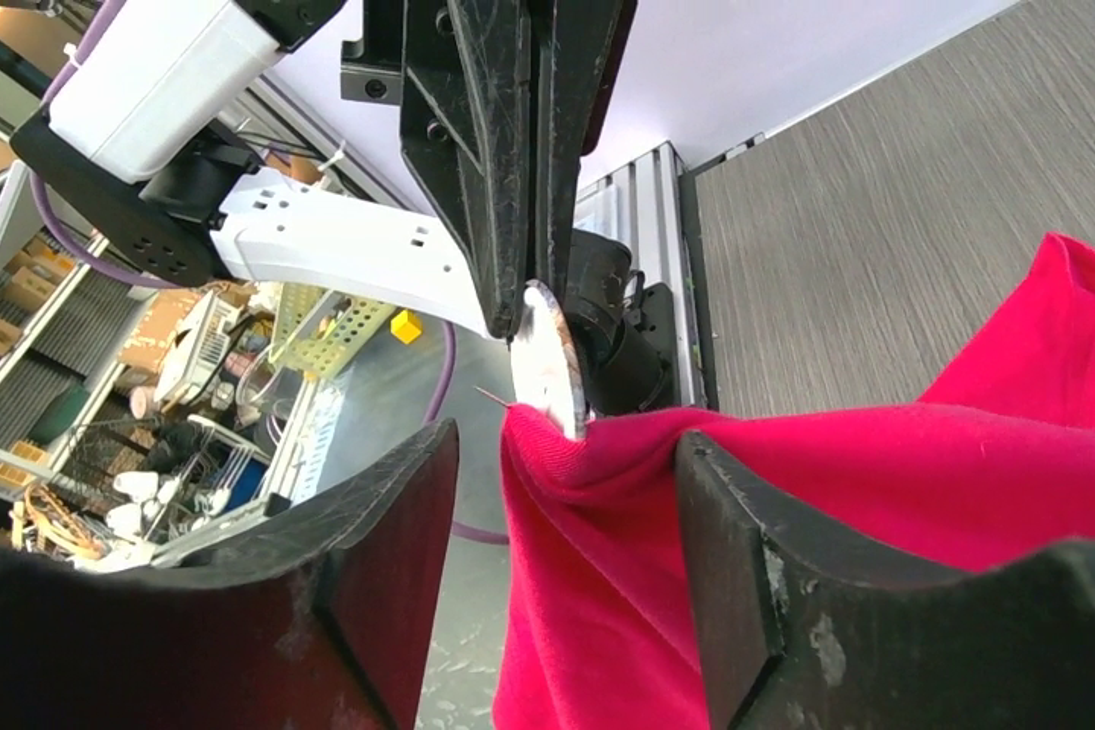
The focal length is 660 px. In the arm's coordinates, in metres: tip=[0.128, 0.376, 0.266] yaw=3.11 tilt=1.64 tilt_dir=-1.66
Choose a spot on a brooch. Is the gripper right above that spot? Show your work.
Brooch: pixel (552, 365)
Going straight down, the gripper lands at: (561, 441)
Error right in the image ~ 0.012 m
Error up in the image ~ 0.001 m
Image right, in the arm's axes = (cos(yaw), sin(yaw)) = (cos(3.11), sin(3.11)) = (-1.000, 0.032)
Image up, in the arm's axes = (-sin(yaw), cos(yaw)) = (-0.032, -1.000)
Move = error right * image right + error up * image up = 0.012 * (-1.000, 0.032) + 0.001 * (-0.032, -1.000) = (-0.012, -0.001) m
New position = tip + move = (0.128, 0.376) + (-0.012, -0.001) = (0.116, 0.375) m
Length of the move = sqrt((-0.012)**2 + (-0.001)**2) = 0.012 m
Lined up (within 0.02 m)? 0.012 < 0.02, so yes
